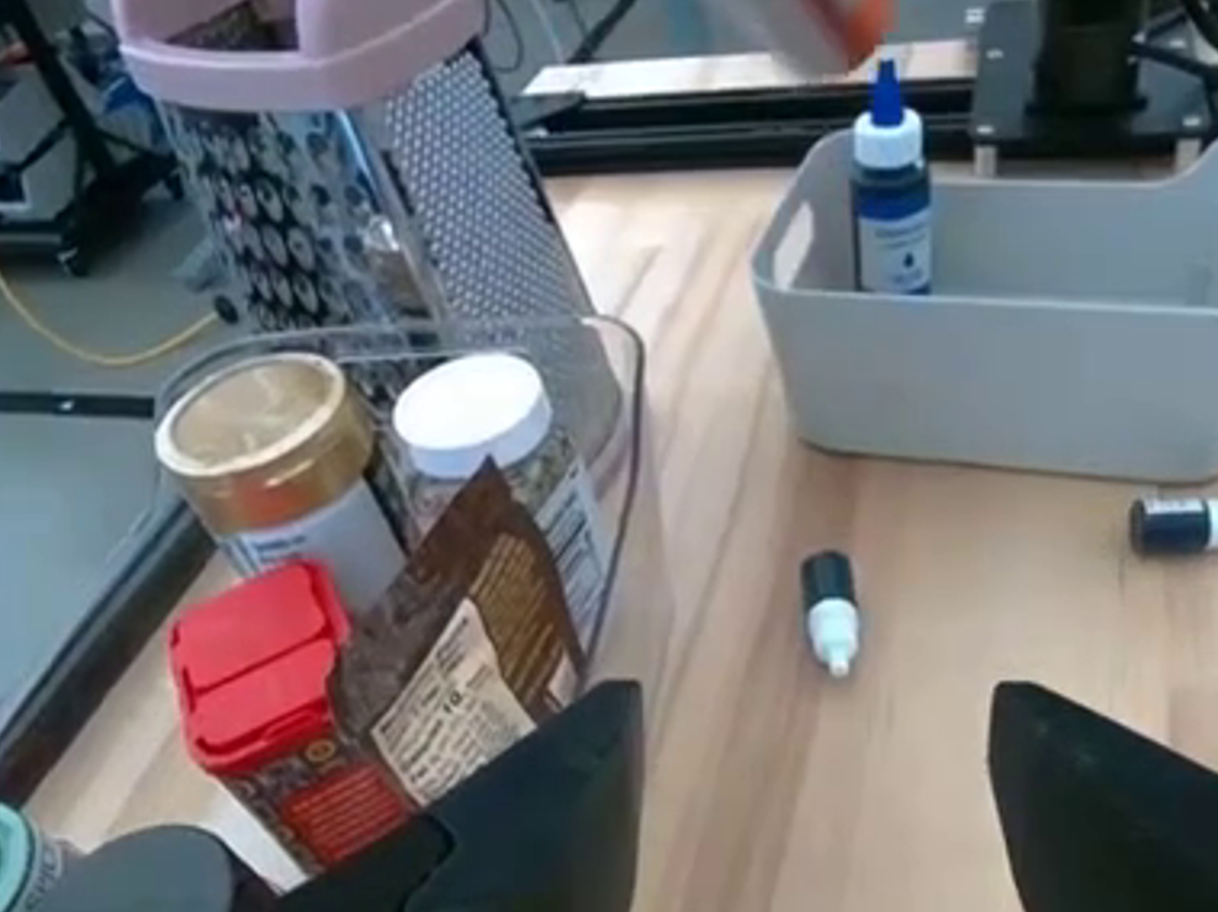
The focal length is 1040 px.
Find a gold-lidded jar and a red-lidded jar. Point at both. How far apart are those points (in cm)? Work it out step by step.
Gold-lidded jar: at (265, 435), depth ≈ 30.5 cm
Red-lidded jar: at (258, 640), depth ≈ 28.5 cm
Offset in the image plane ≈ 5.9 cm
Depth offset = 30.5 - 28.5 = 2.0 cm
Distance = sqrt(offset in the image plane^2 + depth offset^2) = sqrt(5.9^2 + 2.0^2) = 6.2 cm
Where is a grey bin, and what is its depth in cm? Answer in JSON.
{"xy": [1081, 358], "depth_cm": 35.2}
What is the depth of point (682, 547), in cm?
41.0
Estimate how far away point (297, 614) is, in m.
0.289
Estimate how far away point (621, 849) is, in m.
0.093
